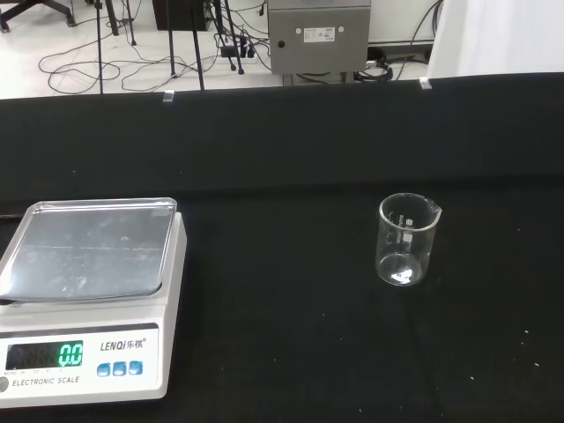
the point at (x=503, y=28) observed depth: 1538 millimetres
farthest of the point at (x=166, y=76) and the point at (x=500, y=160): the point at (x=166, y=76)
camera depth of the point at (x=50, y=215): 662 millimetres
depth excess of the point at (x=218, y=160) over the point at (x=496, y=295): 215 millimetres
the point at (x=472, y=148) observed depth: 897 millimetres
